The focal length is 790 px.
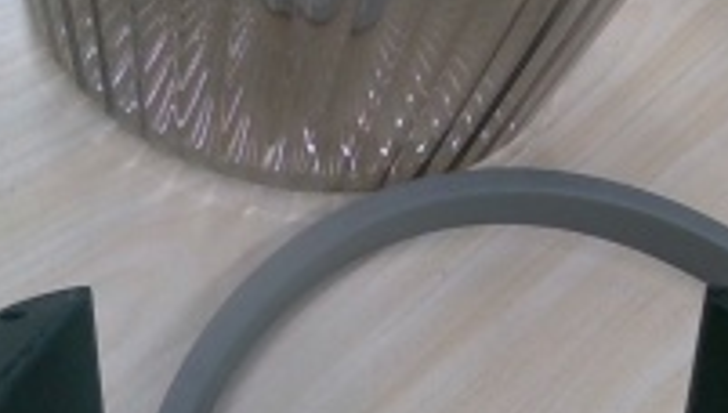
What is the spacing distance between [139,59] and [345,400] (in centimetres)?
9.2

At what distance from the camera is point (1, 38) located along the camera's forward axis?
218mm

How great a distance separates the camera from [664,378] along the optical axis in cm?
21.0

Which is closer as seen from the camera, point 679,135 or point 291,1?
point 291,1

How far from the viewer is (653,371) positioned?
210 mm

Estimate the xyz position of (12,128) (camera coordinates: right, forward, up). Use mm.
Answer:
(-92, 203, 20)

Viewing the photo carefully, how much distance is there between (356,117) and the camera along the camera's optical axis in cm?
18.5

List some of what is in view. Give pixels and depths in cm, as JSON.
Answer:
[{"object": "bin", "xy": [331, 12], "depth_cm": 15.5}]

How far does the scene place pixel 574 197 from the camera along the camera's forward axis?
0.219m

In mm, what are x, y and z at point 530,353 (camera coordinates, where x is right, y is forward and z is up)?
(43, 204, -38)

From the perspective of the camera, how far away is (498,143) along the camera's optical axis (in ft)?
0.735

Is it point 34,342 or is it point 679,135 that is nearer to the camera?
point 34,342

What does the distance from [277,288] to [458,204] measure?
0.057 m

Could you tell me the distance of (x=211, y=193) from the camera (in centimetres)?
20.7

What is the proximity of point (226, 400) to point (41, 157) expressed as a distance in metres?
0.080

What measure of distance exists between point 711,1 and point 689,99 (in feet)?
0.181

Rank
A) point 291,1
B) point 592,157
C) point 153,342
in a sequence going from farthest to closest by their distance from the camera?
point 592,157
point 153,342
point 291,1

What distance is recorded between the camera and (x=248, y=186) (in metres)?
0.211
